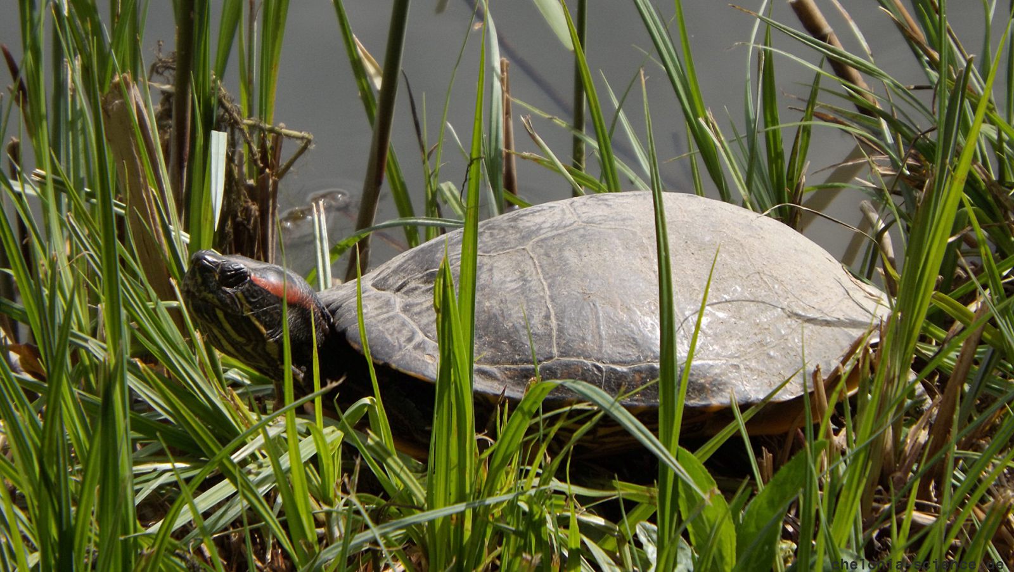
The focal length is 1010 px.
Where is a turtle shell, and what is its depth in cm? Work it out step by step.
Location: (618, 301)
Endpoints: (322, 297), (881, 301)
Size in pixels = √((881 - 322)² + (301 - 297)²) = 559 px
Real size ≈ 21.5 cm
Depth = focal length × real size / size in pixels = 1010 × 21.5 / 559 = 38.8 cm
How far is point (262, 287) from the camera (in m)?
0.41
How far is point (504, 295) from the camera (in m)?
0.39
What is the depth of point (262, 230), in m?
0.49
